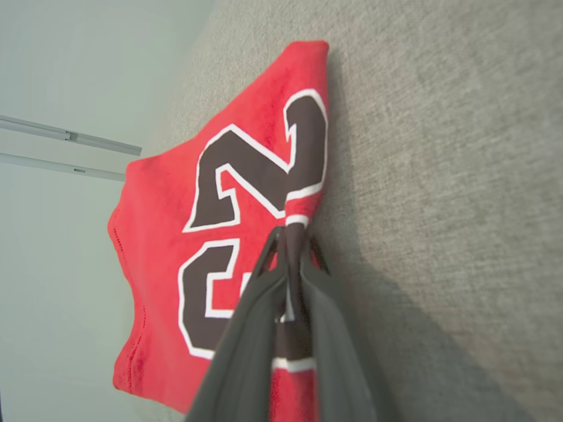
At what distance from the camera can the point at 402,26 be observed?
0.105m

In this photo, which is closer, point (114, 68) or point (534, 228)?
point (534, 228)

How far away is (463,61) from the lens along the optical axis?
0.085 m

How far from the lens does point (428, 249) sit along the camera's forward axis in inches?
3.38

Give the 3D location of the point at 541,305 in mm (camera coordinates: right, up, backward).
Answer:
(60, -22, -64)

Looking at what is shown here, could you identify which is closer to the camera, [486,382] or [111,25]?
[486,382]

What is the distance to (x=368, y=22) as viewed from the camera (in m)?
0.119

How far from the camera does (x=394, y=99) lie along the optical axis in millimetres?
102

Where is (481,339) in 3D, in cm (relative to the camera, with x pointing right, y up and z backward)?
(5.1, -3.3, -7.3)

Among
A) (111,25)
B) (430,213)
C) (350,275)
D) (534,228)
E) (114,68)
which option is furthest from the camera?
(114,68)

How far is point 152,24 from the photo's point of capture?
647 millimetres

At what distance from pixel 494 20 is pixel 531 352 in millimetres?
89

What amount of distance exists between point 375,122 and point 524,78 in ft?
0.149

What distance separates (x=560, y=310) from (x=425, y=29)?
0.092 m

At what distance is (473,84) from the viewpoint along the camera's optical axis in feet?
0.267

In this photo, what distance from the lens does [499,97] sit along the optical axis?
7.6 centimetres

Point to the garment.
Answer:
(166,200)
